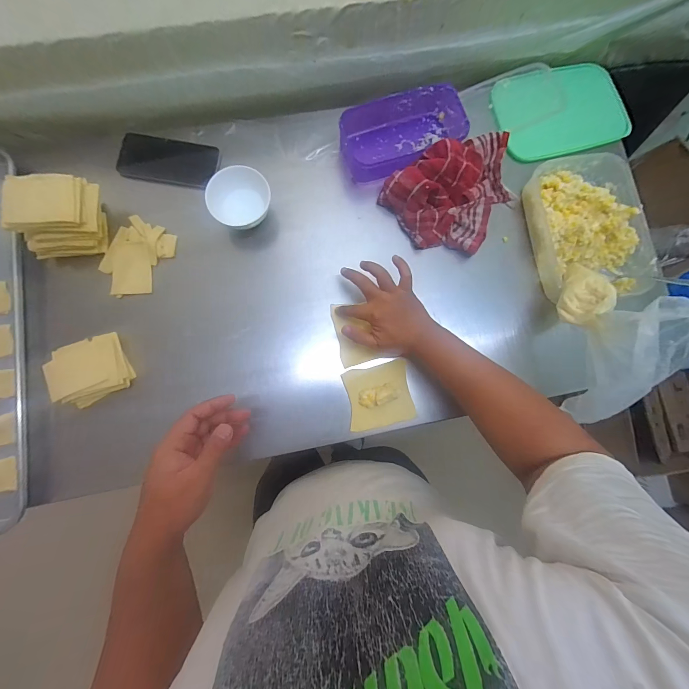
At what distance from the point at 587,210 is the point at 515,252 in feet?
0.418

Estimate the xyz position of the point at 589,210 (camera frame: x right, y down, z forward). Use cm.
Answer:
(42.0, -23.0, 51.8)

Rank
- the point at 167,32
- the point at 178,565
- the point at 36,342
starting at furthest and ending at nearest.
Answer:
1. the point at 36,342
2. the point at 167,32
3. the point at 178,565

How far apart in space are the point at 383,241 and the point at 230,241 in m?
0.274

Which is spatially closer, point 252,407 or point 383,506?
point 383,506

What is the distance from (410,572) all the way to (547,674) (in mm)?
90

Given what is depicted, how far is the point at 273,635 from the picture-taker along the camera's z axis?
0.724ft

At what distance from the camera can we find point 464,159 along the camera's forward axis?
1.661 feet

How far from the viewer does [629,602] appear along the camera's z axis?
0.180 m

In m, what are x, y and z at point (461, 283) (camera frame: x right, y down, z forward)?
(0.215, -0.113, 0.555)

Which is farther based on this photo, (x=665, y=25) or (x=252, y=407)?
(x=665, y=25)

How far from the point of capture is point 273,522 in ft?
1.312

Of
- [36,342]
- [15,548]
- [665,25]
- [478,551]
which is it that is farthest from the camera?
[15,548]

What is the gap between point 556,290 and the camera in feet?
1.665

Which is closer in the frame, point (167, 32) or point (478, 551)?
point (478, 551)

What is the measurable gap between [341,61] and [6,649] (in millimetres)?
2408

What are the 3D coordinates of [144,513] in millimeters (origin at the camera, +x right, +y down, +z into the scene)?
(-192, 162, 290)

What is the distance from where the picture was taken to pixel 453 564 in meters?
0.224

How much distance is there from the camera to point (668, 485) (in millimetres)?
1264

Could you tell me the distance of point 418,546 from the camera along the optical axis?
249mm

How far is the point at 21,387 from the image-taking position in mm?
461

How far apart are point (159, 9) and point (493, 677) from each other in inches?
29.93

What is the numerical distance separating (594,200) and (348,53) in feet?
1.573
